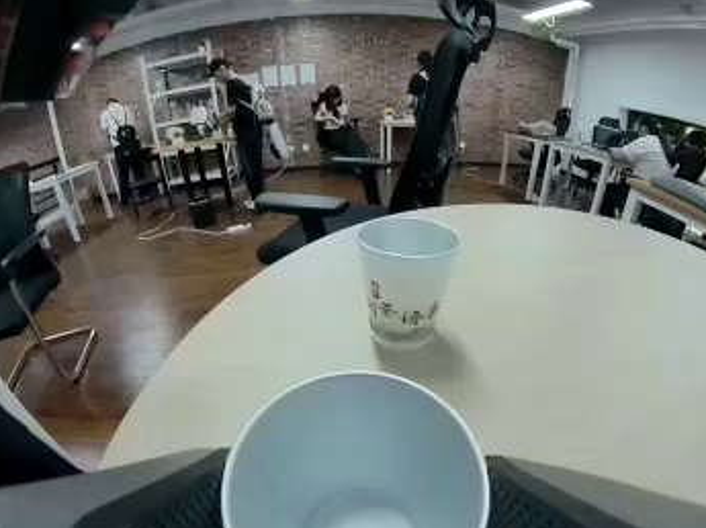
* **the paper cup at (404, 240) real-world length:** 10.2 cm
* **estimated width of the paper cup at (404, 240):** 5.8 cm
* **distance from camera to the paper cup at (404, 240):** 24.4 cm
